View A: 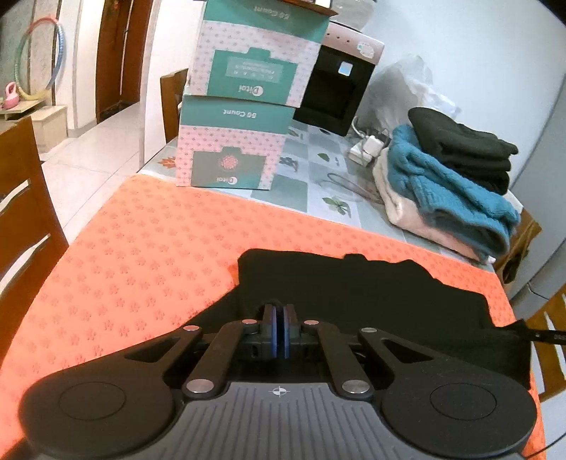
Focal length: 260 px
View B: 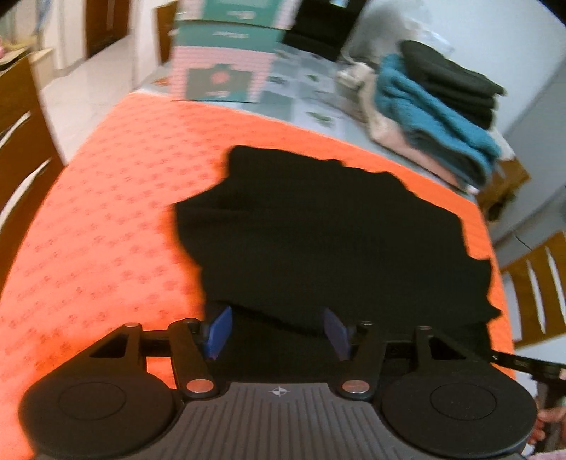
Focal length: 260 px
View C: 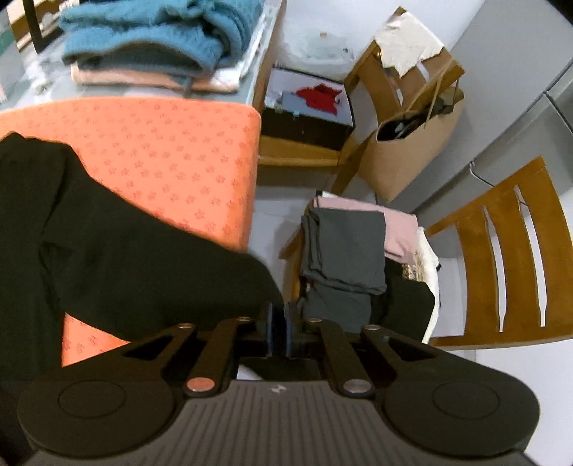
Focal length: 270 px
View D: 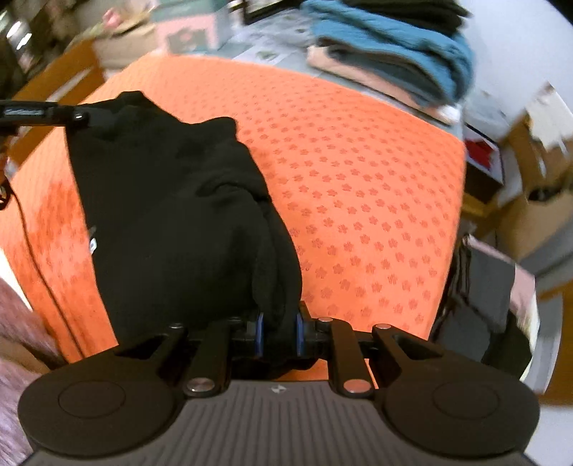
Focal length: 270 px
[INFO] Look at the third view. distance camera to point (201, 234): 0.263 m.
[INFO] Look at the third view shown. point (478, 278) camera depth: 0.544 m.
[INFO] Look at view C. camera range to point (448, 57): 0.446 m.
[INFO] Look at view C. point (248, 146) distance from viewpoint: 0.321 m.
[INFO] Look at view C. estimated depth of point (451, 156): 0.761 m.
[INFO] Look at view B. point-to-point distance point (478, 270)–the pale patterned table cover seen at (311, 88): 0.512 m.
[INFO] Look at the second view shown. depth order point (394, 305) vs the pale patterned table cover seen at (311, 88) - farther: The pale patterned table cover seen at (311, 88).
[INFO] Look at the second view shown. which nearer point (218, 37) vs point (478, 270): Point (218, 37).
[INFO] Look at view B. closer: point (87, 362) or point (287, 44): Point (87, 362).
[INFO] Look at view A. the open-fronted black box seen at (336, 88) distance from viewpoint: 0.701 m.
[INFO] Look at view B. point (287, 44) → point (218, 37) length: 0.531 m.
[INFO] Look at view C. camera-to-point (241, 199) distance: 0.297 m.
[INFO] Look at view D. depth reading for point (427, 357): 0.066 m.
